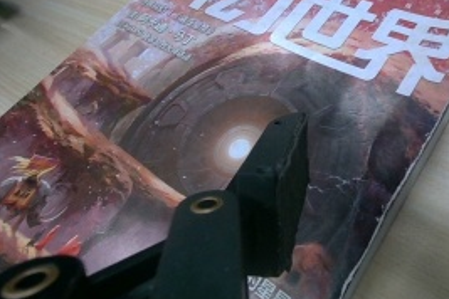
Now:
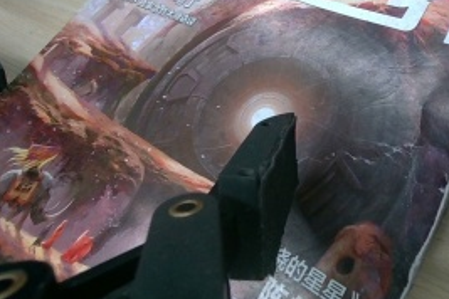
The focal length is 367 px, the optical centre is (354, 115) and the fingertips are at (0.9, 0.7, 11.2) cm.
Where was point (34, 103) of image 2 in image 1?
[40, 118]
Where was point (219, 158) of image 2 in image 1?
[198, 179]
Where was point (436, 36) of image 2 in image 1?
[390, 86]
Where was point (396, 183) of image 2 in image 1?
[341, 211]
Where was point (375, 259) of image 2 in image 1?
[317, 274]
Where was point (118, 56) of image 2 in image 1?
[119, 82]
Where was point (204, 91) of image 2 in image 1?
[191, 120]
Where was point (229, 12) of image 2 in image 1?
[220, 52]
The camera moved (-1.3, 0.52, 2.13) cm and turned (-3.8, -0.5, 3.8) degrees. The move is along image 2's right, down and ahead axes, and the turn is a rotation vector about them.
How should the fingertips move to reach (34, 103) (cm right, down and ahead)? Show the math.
In image 1: (40, 118)
Lens distortion: small, but there's too little parallax to triangulate reliably
Depth ≈ 15.0 cm
Right of the camera = (x - centre x) · depth / focal length = (34 - 354) · 15.0 / 367 = -13.1 cm
Down from the camera = (y - centre y) · depth / focal length = (103 - 115) · 15.0 / 367 = -0.5 cm
Offset = (right, down, depth) - fingertips = (-13.1, -0.5, 15.0) - (0.9, 0.7, 11.2) = (-14.0, -1.2, 3.8) cm
Would closing now pinch that exact spot? no
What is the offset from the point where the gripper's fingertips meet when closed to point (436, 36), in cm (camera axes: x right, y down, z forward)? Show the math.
In image 1: (390, 86)
Lens distortion: small
With the camera's turn undone = (390, 86) rotated by (3.8, 0.5, -3.8) degrees = (391, 59)
Parallax in x = 391 - 436 = -45 px
Pixels from centre = 391 - 354 = 37 px
Depth = (focal length · move right - pixels from centre · move ahead) / parallax = (367 · (-1.3) - 37 · 2.13) / (-45) = (-477.1 - 78.81) / (-45) = -555.91 / (-45) = 12.4 cm
Right of the camera = (x - centre x) · depth / focal length = (436 - 354) · 12.4 / 367 = 2.8 cm
Down from the camera = (y - centre y) · depth / focal length = (36 - 115) · 12.4 / 367 = -2.7 cm
Offset = (right, down, depth) - fingertips = (2.8, -2.7, 12.4) - (0.9, 0.7, 11.2) = (1.9, -3.4, 1.2) cm
Would closing now pinch that exact spot? no
